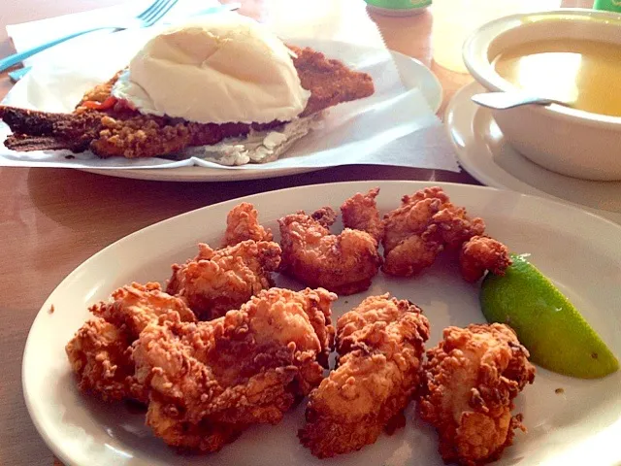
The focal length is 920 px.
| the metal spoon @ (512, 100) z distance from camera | 591 millimetres. |
